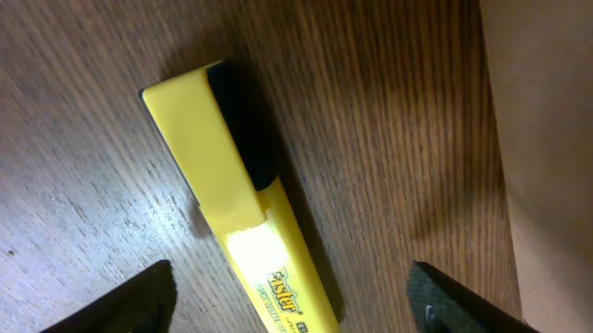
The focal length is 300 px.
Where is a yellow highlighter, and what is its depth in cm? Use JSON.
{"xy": [198, 105], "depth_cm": 6.7}
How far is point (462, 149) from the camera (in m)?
0.090
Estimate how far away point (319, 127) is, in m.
0.087
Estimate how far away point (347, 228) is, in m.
0.104
